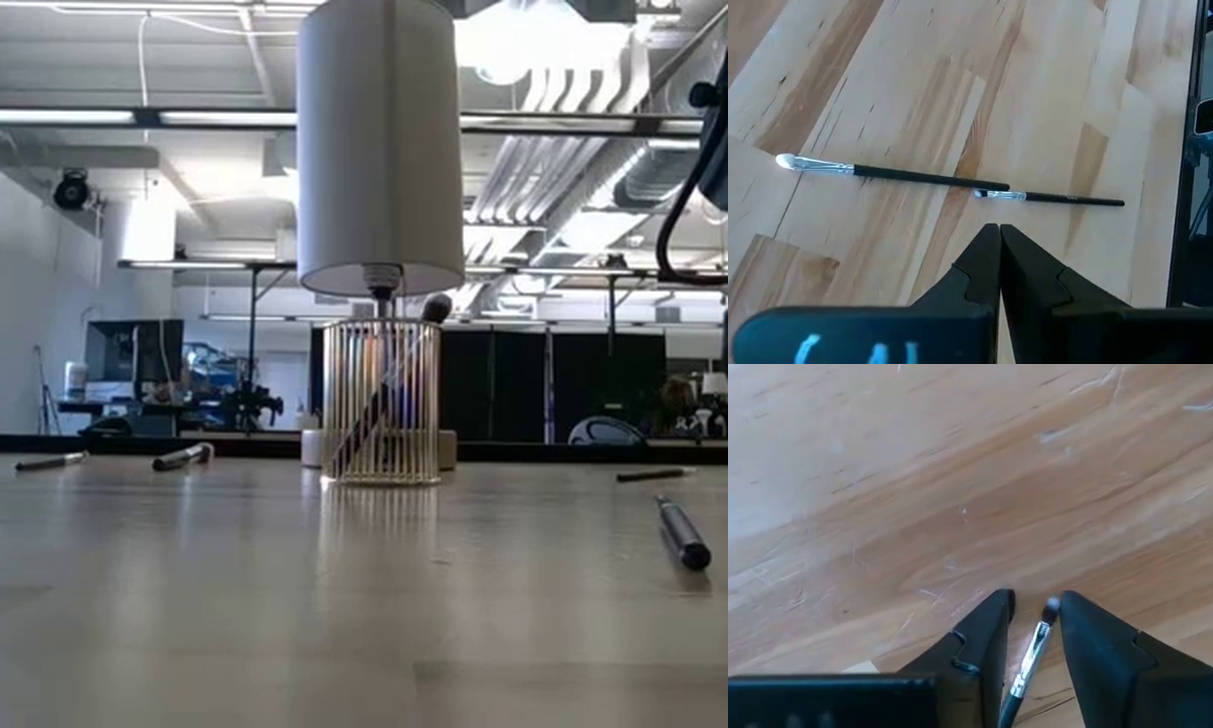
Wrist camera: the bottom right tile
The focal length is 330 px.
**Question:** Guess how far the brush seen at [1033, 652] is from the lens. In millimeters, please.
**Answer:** Its depth is about 116 mm.

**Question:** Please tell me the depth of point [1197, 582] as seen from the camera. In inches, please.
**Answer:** I'd estimate 4.3 in.

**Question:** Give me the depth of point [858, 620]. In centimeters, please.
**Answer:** It's about 11.5 cm away.

